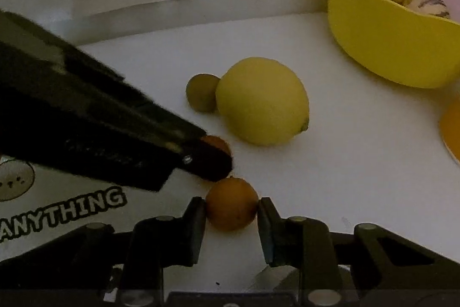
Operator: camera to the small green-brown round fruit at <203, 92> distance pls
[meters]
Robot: From the lens, the small green-brown round fruit at <203, 92> is about 0.218 meters away.
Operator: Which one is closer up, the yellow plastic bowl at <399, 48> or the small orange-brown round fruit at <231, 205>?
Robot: Between the small orange-brown round fruit at <231, 205> and the yellow plastic bowl at <399, 48>, the nearer to the camera turns out to be the small orange-brown round fruit.
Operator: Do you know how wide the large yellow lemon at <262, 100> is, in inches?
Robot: For the large yellow lemon at <262, 100>, the width is 2.1 inches.
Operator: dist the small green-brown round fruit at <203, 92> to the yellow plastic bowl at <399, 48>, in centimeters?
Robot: The real-world distance between the small green-brown round fruit at <203, 92> and the yellow plastic bowl at <399, 48> is approximately 16.5 centimeters.
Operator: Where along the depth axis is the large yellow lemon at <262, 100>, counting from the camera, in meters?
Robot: Relative to the camera, the large yellow lemon at <262, 100> sits at a depth of 0.188 meters.
